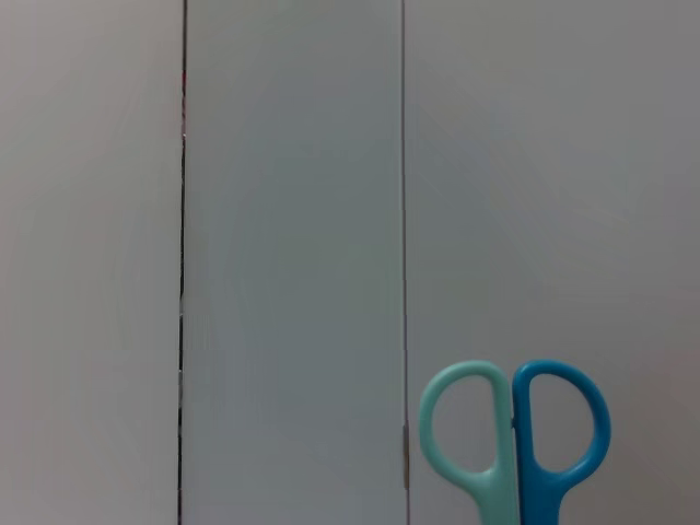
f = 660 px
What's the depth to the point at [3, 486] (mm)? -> about 689 millimetres
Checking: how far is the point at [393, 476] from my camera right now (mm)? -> about 520 millimetres
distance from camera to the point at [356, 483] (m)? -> about 0.555 metres
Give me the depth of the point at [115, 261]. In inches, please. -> about 30.3 inches
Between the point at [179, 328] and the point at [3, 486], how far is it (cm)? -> about 24.5 centimetres
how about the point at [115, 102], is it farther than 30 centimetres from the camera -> yes
